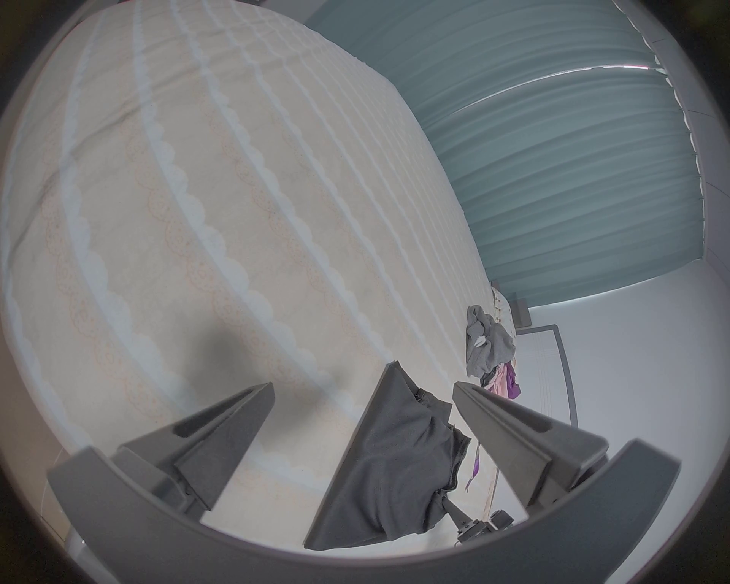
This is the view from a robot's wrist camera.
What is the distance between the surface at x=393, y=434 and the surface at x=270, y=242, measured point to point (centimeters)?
The surface at x=270, y=242 lies at a distance from the surface at x=393, y=434 of about 22.9 centimeters.
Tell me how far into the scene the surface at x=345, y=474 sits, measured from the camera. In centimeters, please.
Along the camera's viewing axis, the surface at x=345, y=474 is 13.9 centimeters out.
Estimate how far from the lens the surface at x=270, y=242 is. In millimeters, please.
The surface at x=270, y=242 appears at a camera distance of 151 millimeters.
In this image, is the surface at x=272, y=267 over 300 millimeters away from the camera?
no
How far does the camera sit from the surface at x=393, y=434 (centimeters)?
Looking through the camera, the surface at x=393, y=434 is about 18.8 centimeters away.
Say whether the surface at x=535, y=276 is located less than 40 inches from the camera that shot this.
no
